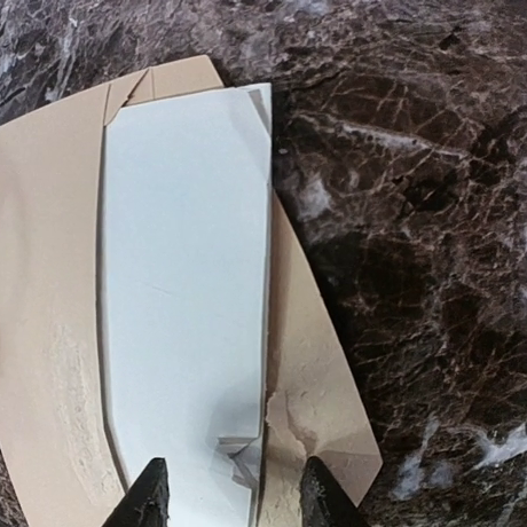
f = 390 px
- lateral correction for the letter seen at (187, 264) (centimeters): 1.3 left
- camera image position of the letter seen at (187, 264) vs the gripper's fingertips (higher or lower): higher
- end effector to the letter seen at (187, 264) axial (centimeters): 3.1
